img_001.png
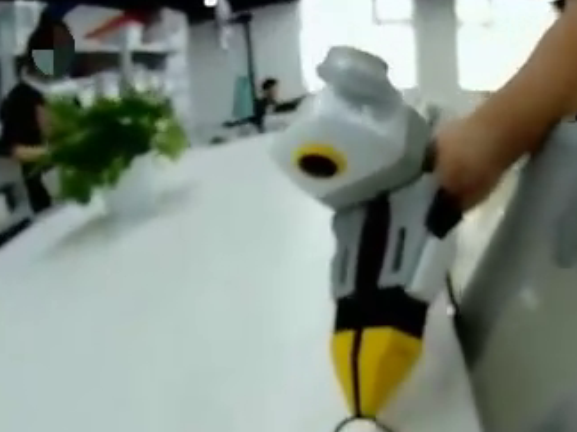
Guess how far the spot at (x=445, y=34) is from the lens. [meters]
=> 4.325
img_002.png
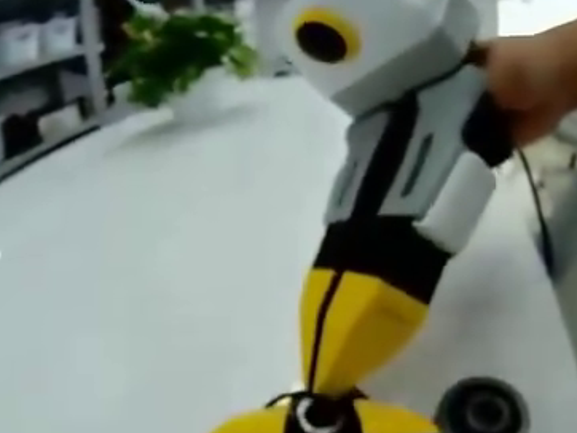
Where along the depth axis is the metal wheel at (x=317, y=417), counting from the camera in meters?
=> 0.113
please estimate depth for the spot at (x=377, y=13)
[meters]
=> 0.105
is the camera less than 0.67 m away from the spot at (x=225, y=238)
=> yes
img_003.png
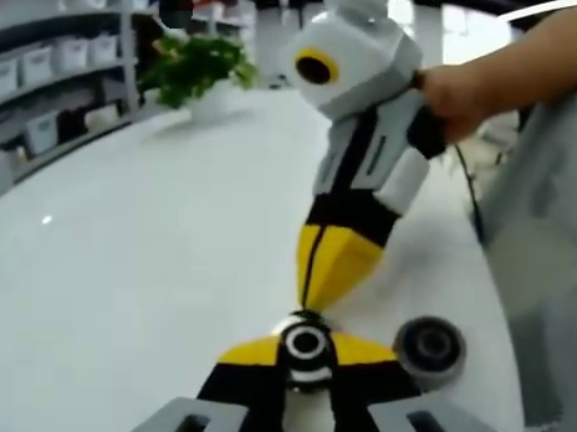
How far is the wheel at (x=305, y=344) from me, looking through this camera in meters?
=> 0.119
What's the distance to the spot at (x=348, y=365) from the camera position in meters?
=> 0.081
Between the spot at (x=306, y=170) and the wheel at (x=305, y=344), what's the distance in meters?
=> 0.270
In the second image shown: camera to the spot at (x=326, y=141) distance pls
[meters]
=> 0.507
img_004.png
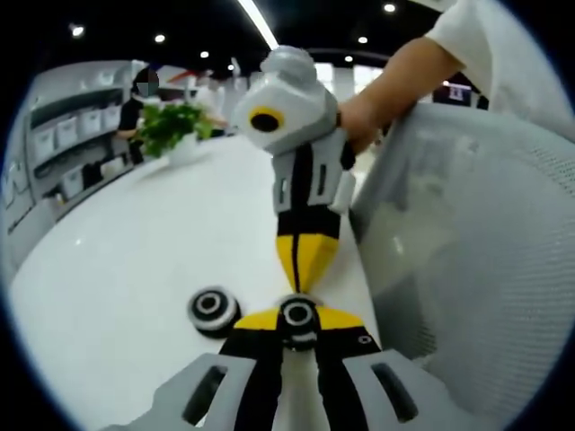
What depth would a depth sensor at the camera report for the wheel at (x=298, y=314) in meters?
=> 0.123
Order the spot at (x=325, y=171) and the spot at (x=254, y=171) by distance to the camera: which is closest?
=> spot at (x=325, y=171)
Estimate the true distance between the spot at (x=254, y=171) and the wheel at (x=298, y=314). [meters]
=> 0.438
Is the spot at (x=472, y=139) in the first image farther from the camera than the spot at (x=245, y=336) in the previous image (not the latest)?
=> yes
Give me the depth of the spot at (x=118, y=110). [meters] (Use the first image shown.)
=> 0.732
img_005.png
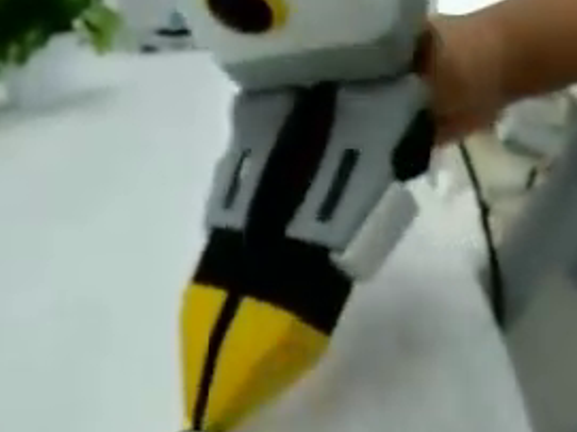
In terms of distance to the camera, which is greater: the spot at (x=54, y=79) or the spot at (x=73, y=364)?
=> spot at (x=54, y=79)
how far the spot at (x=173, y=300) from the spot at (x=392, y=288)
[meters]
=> 0.123
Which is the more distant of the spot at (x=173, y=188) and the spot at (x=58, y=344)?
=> spot at (x=173, y=188)
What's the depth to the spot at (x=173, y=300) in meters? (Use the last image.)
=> 0.222
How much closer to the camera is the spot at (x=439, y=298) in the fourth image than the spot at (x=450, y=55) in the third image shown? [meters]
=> 3.346
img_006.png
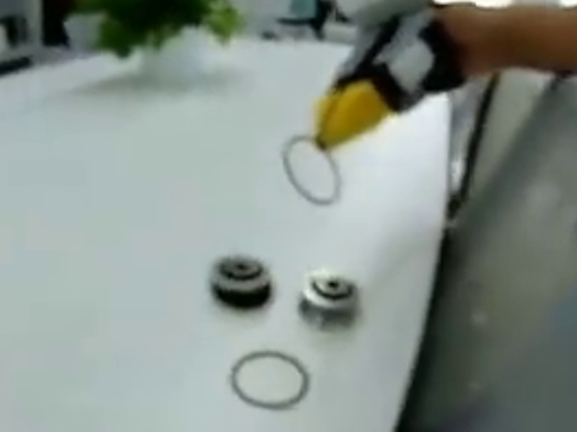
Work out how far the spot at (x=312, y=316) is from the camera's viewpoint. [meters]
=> 0.303
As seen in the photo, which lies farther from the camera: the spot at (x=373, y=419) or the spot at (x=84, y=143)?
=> spot at (x=84, y=143)
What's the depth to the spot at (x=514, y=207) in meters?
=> 0.354
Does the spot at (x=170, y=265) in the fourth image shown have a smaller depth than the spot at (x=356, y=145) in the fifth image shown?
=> no
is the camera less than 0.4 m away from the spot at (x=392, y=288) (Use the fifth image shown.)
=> yes
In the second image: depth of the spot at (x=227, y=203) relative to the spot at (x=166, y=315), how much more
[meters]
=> 0.140
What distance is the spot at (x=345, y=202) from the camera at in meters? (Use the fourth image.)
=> 0.136
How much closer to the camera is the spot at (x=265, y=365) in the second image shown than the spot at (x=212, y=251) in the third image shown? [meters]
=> 0.059
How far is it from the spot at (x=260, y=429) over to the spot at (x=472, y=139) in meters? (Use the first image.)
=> 0.241
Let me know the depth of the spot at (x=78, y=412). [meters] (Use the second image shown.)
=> 0.135
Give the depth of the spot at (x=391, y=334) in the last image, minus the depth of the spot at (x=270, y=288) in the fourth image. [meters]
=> 0.136
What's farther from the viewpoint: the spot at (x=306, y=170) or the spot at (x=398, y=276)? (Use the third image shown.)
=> spot at (x=306, y=170)
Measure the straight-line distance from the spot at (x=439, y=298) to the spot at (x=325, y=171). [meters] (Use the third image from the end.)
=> 0.145
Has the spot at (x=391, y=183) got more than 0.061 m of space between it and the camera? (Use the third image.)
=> yes
